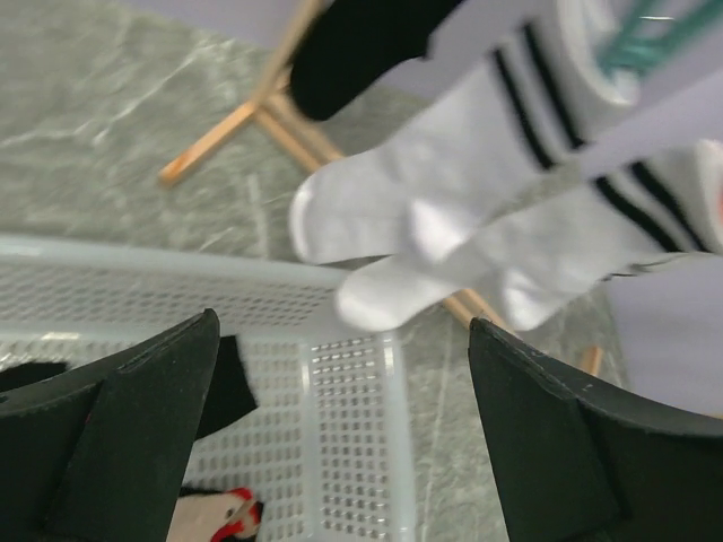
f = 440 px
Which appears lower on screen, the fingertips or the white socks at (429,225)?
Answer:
the fingertips
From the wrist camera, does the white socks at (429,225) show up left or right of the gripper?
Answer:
right
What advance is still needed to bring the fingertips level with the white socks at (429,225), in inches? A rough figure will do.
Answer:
5
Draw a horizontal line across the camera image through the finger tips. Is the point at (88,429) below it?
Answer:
yes
